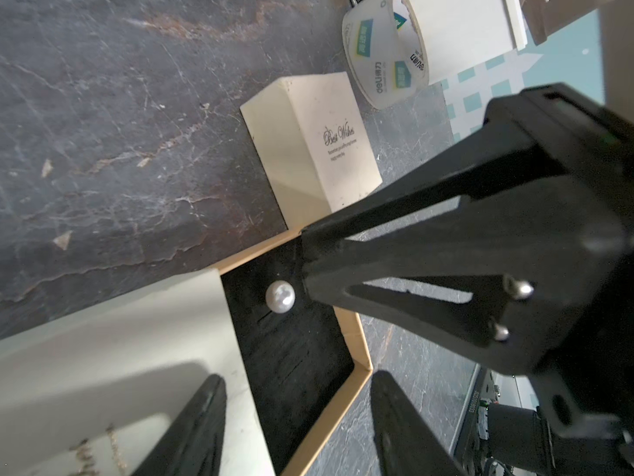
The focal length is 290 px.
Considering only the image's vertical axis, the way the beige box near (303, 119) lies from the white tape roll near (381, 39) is down.
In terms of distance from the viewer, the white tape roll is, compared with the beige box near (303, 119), farther.
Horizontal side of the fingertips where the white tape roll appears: right
